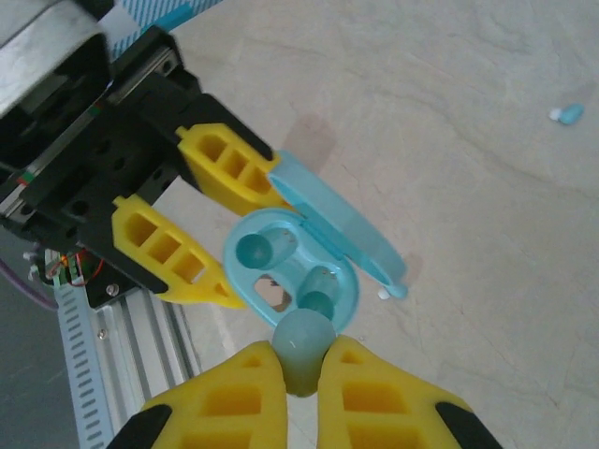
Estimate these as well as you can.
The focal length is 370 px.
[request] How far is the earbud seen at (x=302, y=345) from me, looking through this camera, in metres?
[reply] 0.081 metres
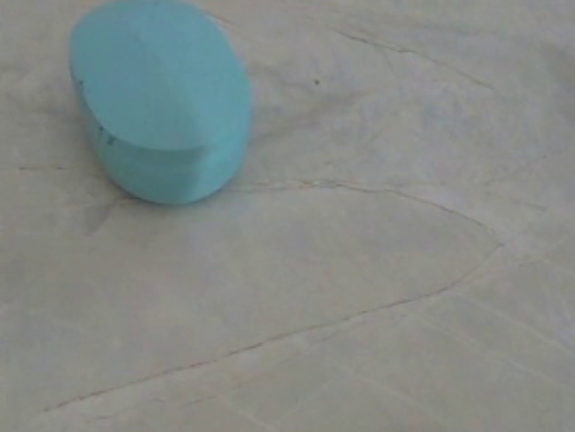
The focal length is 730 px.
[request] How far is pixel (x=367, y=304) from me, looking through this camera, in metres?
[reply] 0.174 metres
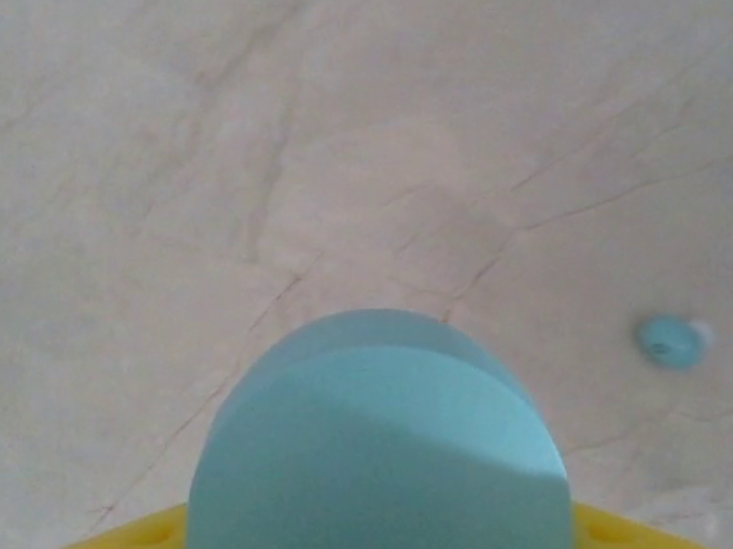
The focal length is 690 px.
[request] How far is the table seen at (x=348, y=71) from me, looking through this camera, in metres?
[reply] 0.265 metres
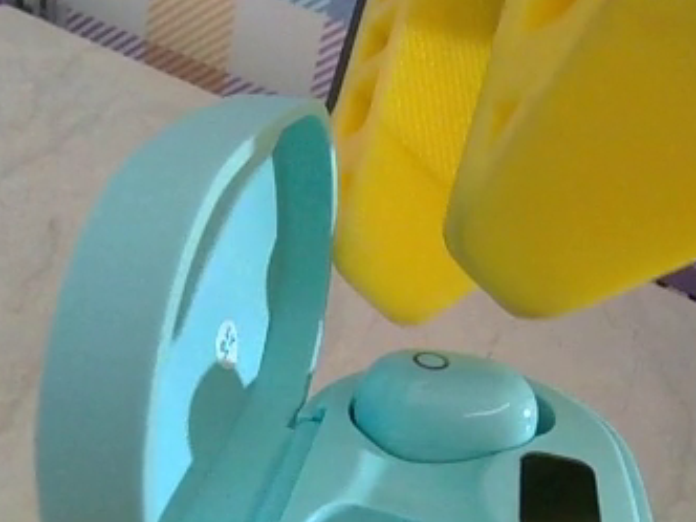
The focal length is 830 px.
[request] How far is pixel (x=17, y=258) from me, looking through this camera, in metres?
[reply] 0.512 metres
